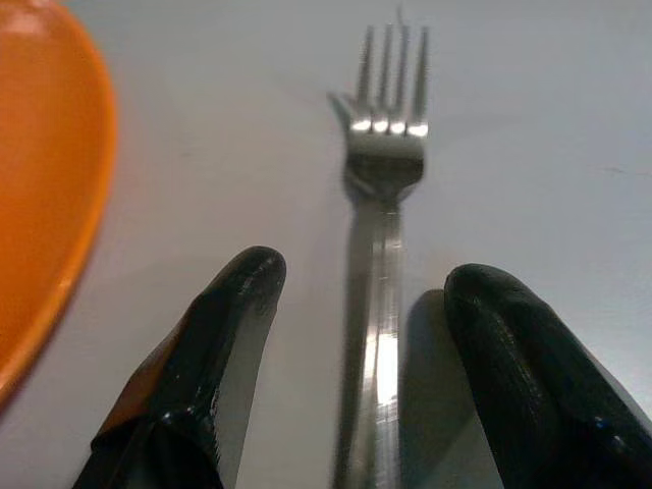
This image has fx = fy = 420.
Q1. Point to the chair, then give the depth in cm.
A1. I can't tell, because I don't see any chair.

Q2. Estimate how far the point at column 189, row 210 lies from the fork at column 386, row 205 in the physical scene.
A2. 5.8 centimetres

